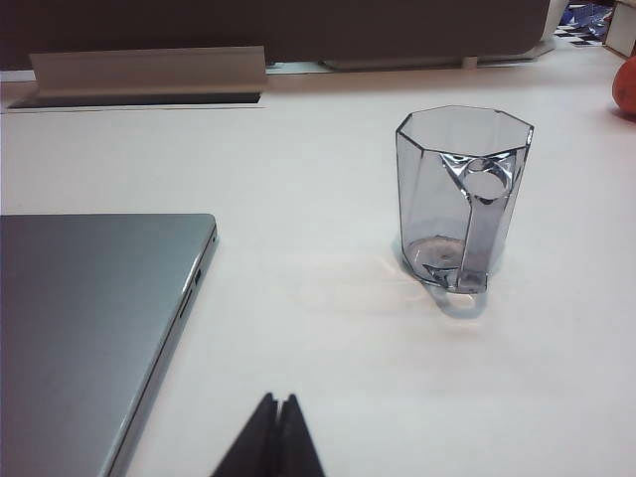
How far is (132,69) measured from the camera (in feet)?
2.288

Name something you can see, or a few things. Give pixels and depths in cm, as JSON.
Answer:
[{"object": "bare tabletop", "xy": [348, 329], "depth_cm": 28.3}]

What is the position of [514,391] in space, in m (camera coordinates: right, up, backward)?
(0.102, -0.082, -0.243)

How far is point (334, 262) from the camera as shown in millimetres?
337

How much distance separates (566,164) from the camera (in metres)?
0.447

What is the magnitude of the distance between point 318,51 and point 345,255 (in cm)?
47.0

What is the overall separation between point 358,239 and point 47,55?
628mm

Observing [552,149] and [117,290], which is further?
[552,149]

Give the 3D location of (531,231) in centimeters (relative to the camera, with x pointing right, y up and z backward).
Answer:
(16.4, 0.5, -36.0)

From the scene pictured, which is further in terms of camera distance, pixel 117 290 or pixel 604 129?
pixel 604 129

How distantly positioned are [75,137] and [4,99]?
252 millimetres

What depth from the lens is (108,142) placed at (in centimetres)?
54.0

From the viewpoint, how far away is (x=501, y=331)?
0.908ft

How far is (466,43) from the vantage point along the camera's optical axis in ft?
2.264

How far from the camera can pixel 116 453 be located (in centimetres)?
20.6

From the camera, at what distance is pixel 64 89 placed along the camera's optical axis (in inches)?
28.40

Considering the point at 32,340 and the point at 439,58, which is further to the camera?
the point at 439,58

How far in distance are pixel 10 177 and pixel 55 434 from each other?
36.9 centimetres
